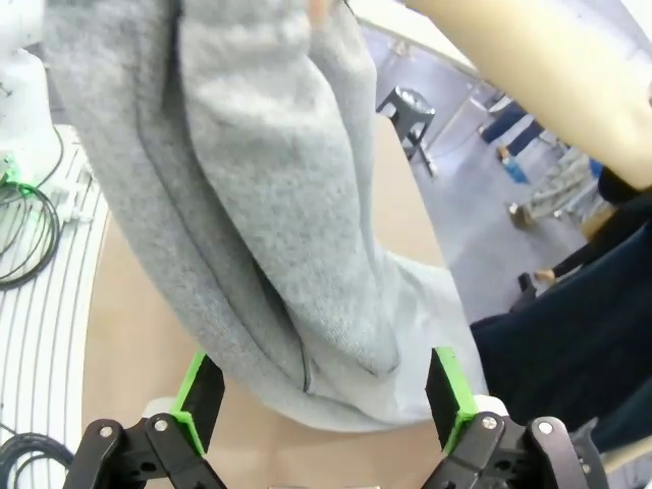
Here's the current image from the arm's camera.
Prompt: How far back is the point at x=448, y=213 relative to the point at x=472, y=290, as seen by the camera?
Response: 0.33 m

Prompt: distance from camera to the point at x=603, y=227?
Response: 2.01 m

Prompt: Is the camera more than 2 m away from the point at x=540, y=207? Yes or no?
Response: yes

Prompt: Could you check which is nearer to the camera, the point at x=380, y=97 or the point at x=529, y=293?
Response: the point at x=529, y=293

Prompt: Any idea how far the point at x=448, y=213 is from the point at x=380, y=97?
Response: 1.30 m

Prompt: Judging from the image, how far is the point at x=472, y=290 from the point at x=529, y=293?
Response: 0.44 m

